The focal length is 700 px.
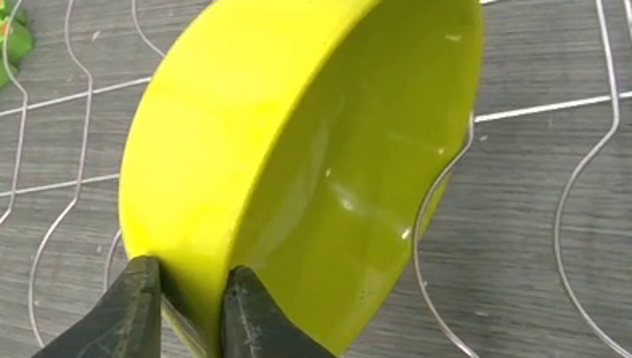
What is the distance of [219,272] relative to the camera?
125 millimetres

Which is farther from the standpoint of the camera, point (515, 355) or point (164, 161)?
point (515, 355)

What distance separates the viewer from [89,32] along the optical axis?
0.37 meters

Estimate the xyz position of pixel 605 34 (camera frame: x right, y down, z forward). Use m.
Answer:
(0.099, -0.050, 0.261)

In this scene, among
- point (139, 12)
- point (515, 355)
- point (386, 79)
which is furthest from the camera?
point (139, 12)

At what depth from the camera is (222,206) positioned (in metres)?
0.12

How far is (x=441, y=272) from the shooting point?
253mm

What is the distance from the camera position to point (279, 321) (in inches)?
4.18

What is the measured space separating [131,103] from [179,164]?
0.718 ft

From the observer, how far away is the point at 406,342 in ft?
0.81

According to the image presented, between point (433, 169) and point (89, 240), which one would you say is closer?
point (433, 169)

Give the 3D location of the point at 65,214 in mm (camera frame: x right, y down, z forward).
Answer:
(-124, 17, 329)

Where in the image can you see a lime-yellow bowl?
(304,138)

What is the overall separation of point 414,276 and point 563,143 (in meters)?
0.07

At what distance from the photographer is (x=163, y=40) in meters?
0.34

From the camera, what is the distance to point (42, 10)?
39.1 cm

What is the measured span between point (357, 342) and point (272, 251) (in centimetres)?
7.2

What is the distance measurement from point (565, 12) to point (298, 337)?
211mm
